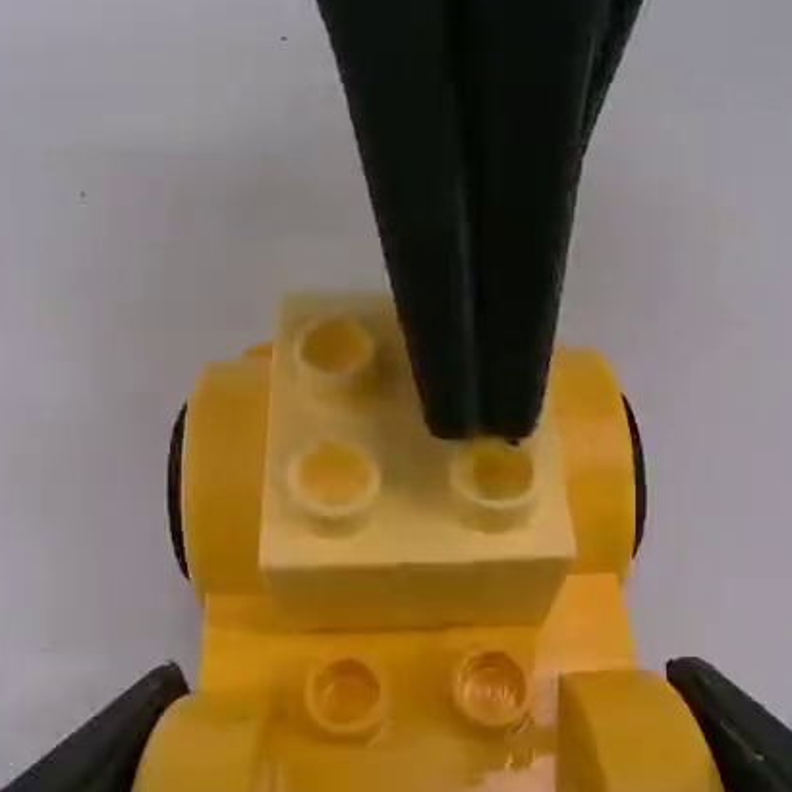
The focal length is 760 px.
How big is the gap between the gripper tips and the pale yellow brick at (424, 586) in inches?
Answer:
about 0.9 inches
